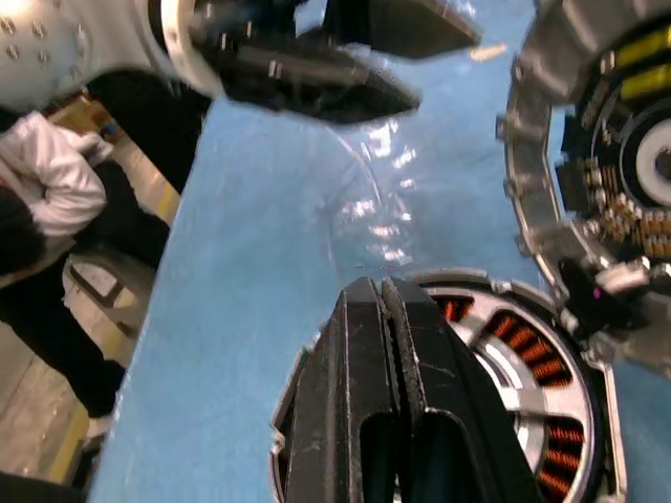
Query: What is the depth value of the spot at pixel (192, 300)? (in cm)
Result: 25.8
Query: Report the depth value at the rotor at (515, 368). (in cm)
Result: 12.0
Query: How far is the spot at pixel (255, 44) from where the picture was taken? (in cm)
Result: 15.1
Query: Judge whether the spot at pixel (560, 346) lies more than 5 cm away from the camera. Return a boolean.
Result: true
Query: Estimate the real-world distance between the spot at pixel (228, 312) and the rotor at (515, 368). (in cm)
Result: 16.1
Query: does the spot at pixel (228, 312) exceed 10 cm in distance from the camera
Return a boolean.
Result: true
